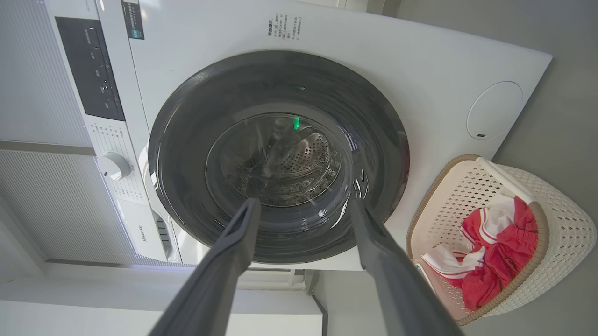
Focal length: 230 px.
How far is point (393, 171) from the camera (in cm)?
41.1
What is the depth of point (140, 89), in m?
0.358
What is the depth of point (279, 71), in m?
0.309
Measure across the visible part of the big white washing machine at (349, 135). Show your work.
True span: about 76.6 cm
Edges: (87, 127), (502, 141)
Span in the image = sqrt((502 - 87)^2 + (141 - 127)^2) = 415 px
